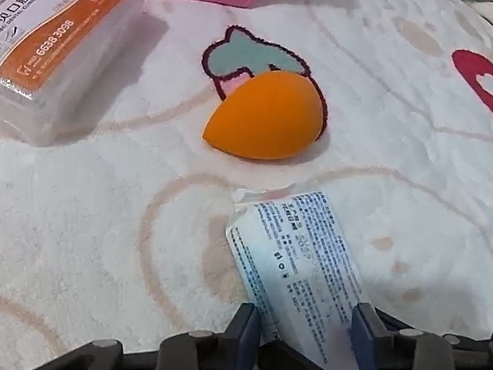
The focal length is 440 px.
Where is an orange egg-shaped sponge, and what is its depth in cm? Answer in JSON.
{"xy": [272, 116], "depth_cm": 18.4}
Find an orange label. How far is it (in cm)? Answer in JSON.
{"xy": [47, 47], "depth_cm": 14.5}
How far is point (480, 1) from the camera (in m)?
0.420
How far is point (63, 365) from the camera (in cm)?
7.9
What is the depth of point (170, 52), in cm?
20.8
